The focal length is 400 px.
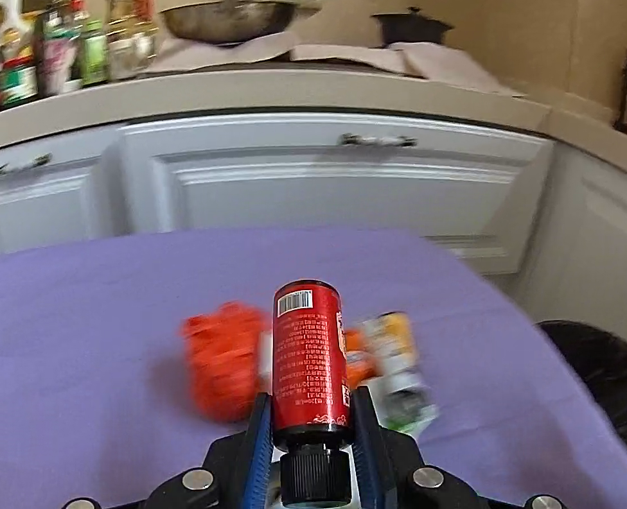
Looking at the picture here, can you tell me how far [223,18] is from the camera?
65.6 cm

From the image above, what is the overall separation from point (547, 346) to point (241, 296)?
0.258 metres

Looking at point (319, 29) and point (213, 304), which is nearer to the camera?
point (213, 304)

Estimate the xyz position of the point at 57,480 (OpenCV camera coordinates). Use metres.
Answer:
(-0.142, 0.119, 0.155)

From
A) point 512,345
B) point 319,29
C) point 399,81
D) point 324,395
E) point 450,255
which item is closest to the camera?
point 324,395

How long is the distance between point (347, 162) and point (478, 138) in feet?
0.795

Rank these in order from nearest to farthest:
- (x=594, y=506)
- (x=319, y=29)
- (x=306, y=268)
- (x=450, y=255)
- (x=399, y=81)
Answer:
(x=594, y=506)
(x=306, y=268)
(x=450, y=255)
(x=399, y=81)
(x=319, y=29)

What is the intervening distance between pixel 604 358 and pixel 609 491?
0.333 metres

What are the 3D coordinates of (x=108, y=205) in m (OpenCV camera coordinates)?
(-0.338, -0.091, 0.588)

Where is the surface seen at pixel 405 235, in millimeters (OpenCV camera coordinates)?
(105, -23, 442)

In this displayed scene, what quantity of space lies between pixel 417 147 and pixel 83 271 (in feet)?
1.700

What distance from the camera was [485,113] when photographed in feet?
2.085

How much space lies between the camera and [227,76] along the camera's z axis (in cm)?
53.6

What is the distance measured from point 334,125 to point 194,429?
484mm

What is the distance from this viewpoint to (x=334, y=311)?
0.125 m

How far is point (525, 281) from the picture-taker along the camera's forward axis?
81.1 cm

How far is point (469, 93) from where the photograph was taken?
0.614 metres

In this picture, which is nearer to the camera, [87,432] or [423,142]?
[87,432]

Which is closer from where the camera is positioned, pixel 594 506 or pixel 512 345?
pixel 594 506

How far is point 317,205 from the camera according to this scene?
630 mm

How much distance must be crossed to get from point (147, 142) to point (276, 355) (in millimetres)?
506

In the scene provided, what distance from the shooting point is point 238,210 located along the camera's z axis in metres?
0.605

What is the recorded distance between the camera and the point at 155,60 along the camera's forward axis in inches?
24.43
